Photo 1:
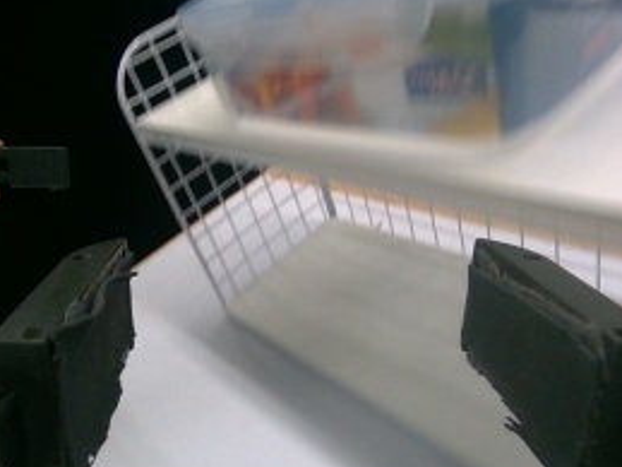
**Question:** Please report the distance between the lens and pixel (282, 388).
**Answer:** 408 mm

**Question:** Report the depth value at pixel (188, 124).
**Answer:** 367 mm

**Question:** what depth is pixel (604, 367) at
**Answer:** 71 mm

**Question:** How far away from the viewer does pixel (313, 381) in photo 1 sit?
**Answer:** 406 mm

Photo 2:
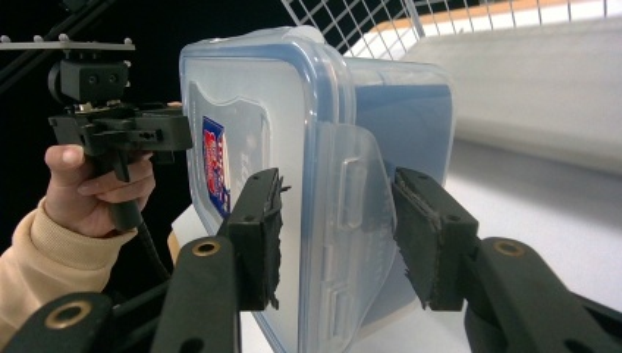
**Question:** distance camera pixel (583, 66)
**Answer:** 264 mm

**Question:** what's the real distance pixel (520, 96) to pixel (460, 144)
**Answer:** 63 mm

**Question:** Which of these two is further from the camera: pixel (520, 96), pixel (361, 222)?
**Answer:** pixel (520, 96)

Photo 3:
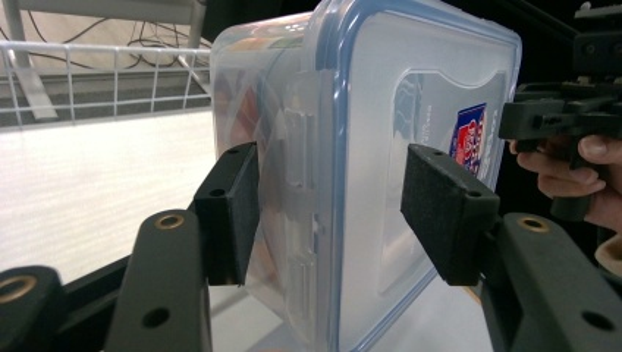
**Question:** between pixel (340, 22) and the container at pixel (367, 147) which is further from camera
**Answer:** the container at pixel (367, 147)

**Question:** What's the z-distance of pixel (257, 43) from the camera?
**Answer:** 121 mm

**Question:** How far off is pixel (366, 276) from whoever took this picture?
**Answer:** 145 mm

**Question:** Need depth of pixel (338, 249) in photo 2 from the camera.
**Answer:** 95 mm

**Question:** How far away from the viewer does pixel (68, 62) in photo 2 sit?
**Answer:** 256 mm

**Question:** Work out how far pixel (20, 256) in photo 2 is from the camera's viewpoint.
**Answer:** 313 mm

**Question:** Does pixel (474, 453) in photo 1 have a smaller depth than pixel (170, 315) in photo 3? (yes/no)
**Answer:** no

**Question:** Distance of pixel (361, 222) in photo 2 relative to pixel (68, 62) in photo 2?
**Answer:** 286 mm

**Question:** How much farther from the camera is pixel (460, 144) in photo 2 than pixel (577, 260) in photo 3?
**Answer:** 238 mm

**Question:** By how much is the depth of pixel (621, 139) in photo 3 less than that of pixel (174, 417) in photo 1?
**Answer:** 202 mm

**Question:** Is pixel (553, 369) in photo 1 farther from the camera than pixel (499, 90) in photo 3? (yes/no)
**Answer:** no

